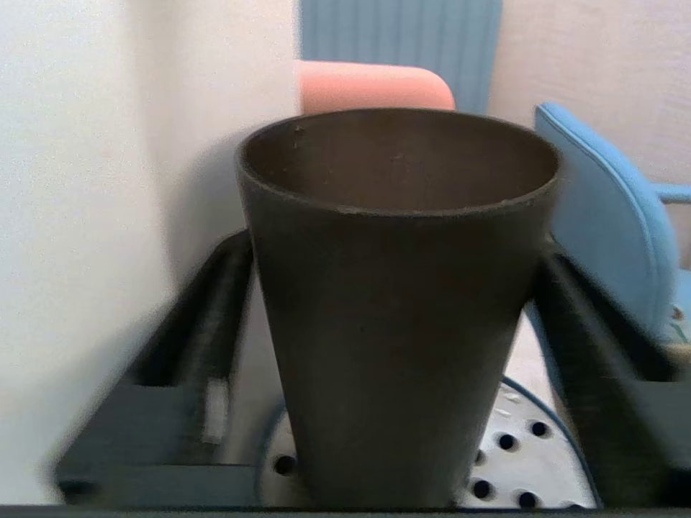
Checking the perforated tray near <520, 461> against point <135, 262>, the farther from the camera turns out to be the perforated tray near <520, 461>.
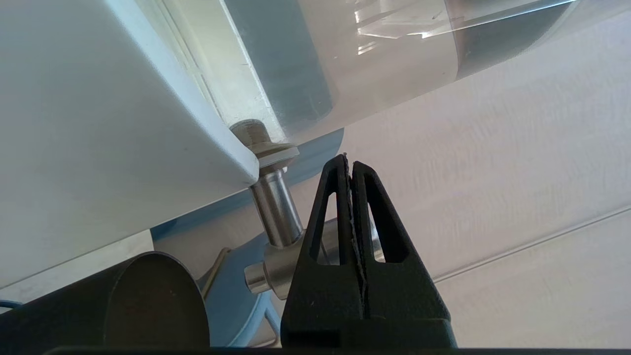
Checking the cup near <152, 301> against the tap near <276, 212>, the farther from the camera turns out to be the cup.
